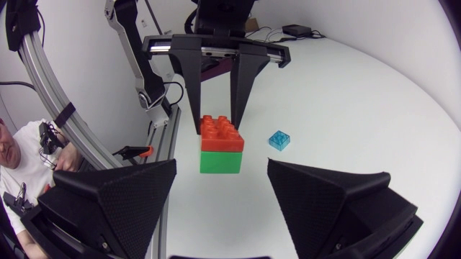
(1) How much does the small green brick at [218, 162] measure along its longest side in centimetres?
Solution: That's around 3.1cm.
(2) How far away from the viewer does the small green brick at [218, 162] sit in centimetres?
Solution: Depth: 12.0cm.
